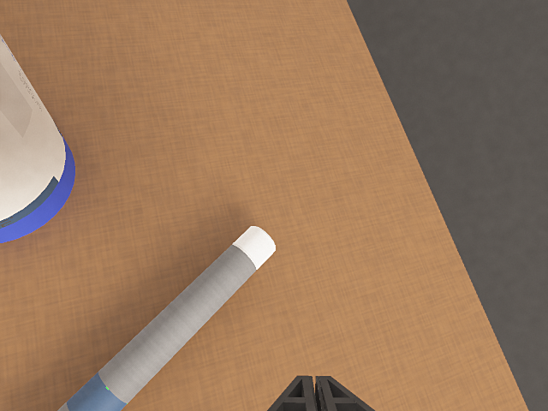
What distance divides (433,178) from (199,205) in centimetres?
59.9

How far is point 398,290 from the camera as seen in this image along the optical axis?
18.0 centimetres

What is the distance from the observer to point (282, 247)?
0.570 ft

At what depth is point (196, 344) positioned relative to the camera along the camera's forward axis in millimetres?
150

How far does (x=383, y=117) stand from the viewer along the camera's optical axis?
8.57 inches

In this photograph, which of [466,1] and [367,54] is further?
[466,1]

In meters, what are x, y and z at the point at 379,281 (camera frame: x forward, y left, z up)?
(0.179, -0.054, -0.039)

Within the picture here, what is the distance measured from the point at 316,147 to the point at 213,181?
62mm

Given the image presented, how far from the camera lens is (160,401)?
140 millimetres

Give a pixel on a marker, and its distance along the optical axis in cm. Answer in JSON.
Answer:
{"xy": [173, 326], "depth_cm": 13.5}

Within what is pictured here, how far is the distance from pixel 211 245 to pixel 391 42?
68.7 cm

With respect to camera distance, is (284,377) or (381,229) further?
(381,229)

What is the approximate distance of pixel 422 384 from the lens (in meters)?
0.17

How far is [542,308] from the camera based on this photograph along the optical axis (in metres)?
0.51

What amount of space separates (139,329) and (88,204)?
0.199 ft

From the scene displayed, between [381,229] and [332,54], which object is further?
[332,54]

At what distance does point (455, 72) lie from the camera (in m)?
0.57

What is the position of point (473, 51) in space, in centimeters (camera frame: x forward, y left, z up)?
(53.6, -30.6, 23.5)
